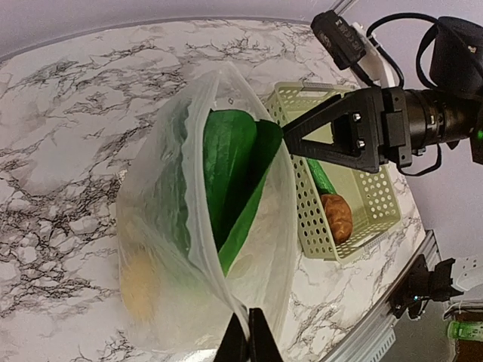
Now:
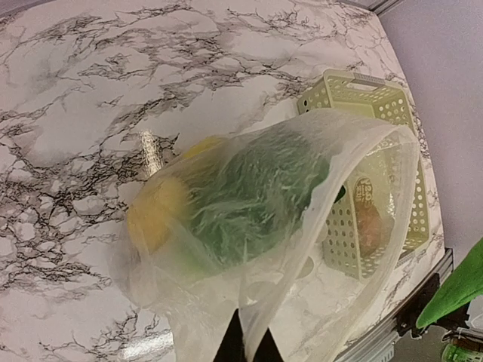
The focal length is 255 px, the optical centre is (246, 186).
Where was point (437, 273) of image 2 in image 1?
[422, 254]
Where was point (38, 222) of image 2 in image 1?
[39, 245]
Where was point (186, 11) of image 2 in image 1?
[150, 50]
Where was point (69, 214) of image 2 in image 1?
[66, 235]
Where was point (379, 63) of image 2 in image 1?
[330, 72]
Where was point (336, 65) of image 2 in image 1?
[289, 79]
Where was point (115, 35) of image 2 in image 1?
[92, 76]
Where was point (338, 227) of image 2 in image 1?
[309, 218]
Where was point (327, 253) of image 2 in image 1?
[305, 245]
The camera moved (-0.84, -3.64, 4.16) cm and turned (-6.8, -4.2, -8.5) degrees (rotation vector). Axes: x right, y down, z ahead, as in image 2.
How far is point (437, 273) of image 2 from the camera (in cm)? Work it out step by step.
Match in image 1: (422, 254)
Lens distortion: too large to triangulate
Depth ≈ 51.1 cm
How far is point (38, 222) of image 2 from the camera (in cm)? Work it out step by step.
Match in image 1: (39, 245)
Lens distortion: too large to triangulate
Depth ≈ 22.9 cm
